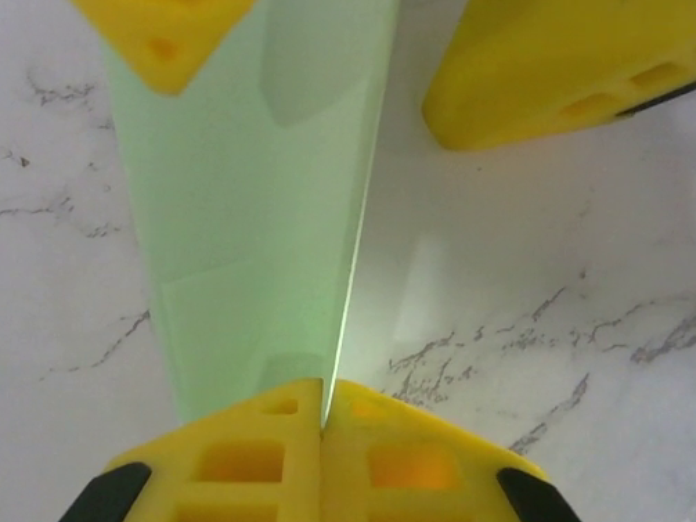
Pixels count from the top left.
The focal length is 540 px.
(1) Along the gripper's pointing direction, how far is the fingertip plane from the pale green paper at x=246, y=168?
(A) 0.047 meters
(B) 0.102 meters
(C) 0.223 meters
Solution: (A)
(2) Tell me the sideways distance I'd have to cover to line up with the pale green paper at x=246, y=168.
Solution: left 0.018 meters
